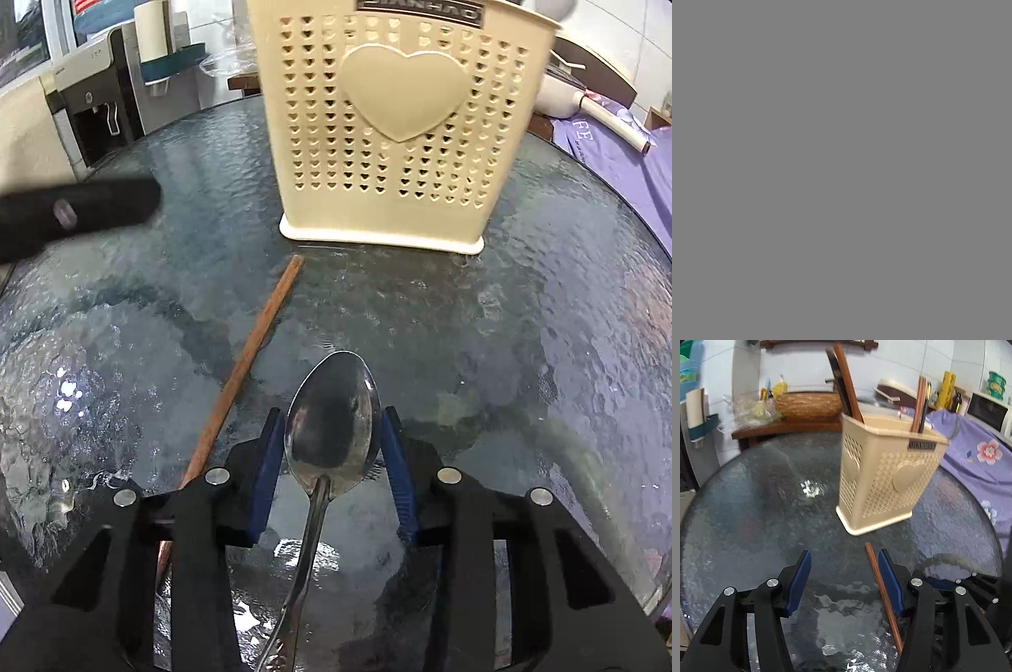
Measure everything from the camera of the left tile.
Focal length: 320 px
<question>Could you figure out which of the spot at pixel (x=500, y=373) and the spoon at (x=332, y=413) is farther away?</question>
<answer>spot at pixel (x=500, y=373)</answer>
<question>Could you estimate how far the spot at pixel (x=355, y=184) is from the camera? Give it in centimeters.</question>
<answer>16.0</answer>
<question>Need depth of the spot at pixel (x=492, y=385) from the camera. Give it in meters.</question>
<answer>0.142</answer>
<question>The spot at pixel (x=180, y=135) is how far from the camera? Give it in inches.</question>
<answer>13.3</answer>
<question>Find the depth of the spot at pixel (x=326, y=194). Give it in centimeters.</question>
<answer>16.7</answer>
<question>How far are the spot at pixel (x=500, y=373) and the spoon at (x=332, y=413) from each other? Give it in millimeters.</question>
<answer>89</answer>
